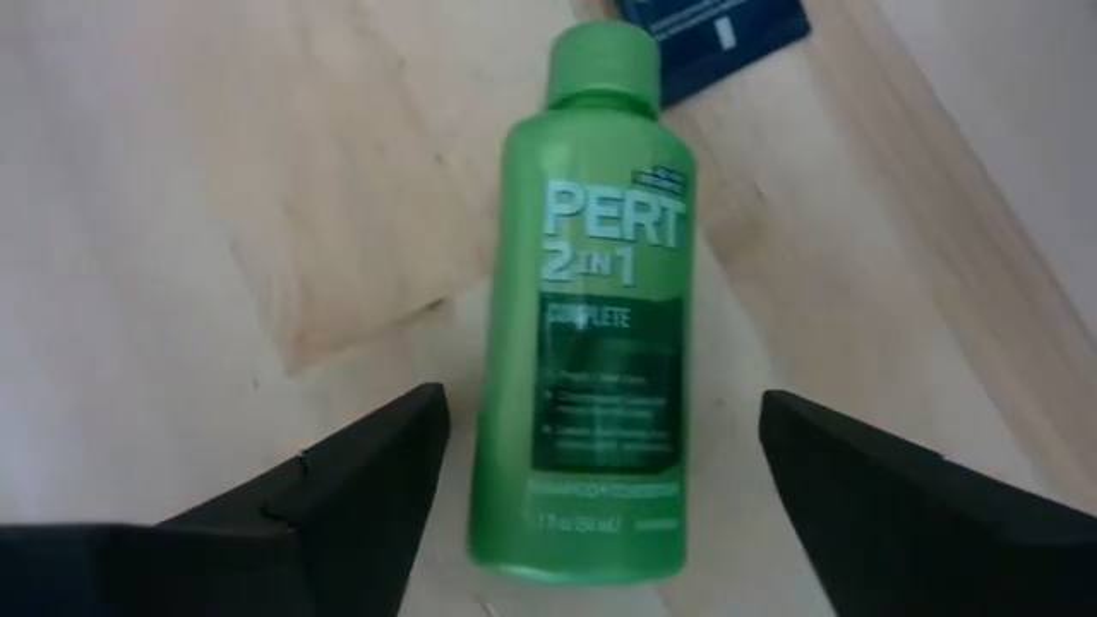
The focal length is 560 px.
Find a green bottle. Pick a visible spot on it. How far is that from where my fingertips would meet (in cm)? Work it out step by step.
Where the fingertips would meet: at (604, 411), depth ≈ 11.0 cm
Green bottle: at (590, 293), depth ≈ 8.3 cm
Ahead = object depth - fingertip depth = 8.3 - 11.0 = -2.7 cm
Right of the fingertips ≈ -0.5 cm
Down from the fingertips ≈ -2.2 cm
Distance = sqrt(ahead^2 + right^2 + down^2) = sqrt((-2.7)^2 + (-0.5)^2 + (-2.2)^2) = 3.5 cm
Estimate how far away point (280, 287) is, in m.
0.102
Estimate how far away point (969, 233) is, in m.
0.126
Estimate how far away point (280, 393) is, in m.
0.100
